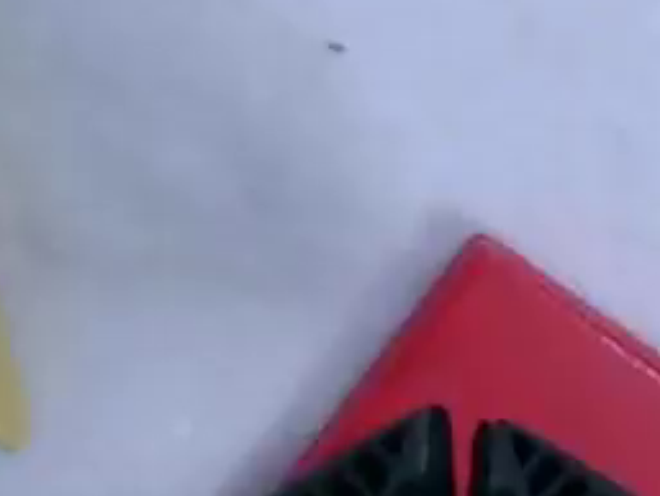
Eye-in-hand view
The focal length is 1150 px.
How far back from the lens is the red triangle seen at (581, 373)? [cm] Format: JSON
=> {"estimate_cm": 13.9}
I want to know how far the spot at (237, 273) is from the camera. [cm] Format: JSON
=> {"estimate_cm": 14.5}
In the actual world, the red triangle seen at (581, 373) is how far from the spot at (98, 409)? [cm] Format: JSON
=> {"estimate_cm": 6.0}
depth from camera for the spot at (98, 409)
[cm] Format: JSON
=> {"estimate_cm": 15.0}
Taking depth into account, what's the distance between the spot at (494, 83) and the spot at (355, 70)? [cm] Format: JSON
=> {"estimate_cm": 1.6}
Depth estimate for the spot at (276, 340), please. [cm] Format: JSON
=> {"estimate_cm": 14.7}
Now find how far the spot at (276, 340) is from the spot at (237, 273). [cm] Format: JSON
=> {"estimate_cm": 1.0}
